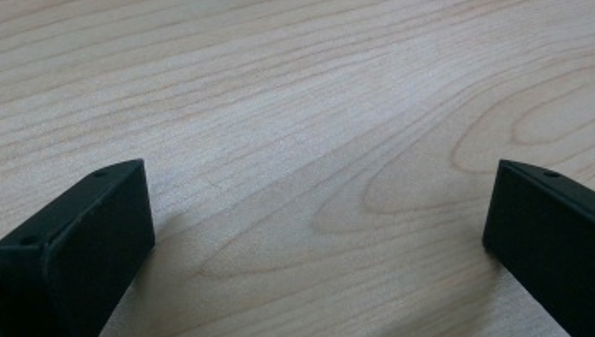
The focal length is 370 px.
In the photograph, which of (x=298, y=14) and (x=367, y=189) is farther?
(x=298, y=14)

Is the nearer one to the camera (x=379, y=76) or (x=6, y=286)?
(x=6, y=286)

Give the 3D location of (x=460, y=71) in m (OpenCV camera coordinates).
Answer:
(0.059, -0.035, 0.138)

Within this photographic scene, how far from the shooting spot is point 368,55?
139 millimetres

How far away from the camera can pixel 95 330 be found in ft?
0.229

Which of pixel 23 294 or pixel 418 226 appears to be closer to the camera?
pixel 23 294

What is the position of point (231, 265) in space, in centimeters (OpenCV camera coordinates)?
(-1.9, 2.7, 10.4)

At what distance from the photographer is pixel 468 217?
0.113m

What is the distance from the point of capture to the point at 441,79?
135mm

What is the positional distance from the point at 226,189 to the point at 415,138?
0.064 meters

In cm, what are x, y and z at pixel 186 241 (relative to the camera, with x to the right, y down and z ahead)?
(-3.2, 2.1, 10.6)

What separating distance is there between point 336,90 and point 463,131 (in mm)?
45

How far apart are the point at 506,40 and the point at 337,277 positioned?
0.113m

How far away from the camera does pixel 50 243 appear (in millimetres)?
59

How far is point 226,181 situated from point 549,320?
0.322 ft

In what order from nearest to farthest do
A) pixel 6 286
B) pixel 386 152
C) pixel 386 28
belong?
pixel 6 286 → pixel 386 152 → pixel 386 28

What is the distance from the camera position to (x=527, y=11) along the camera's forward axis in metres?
0.153

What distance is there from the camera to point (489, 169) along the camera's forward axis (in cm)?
12.0

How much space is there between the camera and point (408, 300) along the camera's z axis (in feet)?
0.333

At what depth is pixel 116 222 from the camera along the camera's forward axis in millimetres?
76

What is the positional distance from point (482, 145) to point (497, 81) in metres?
0.029

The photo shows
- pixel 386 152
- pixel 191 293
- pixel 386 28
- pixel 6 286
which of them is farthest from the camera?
pixel 386 28
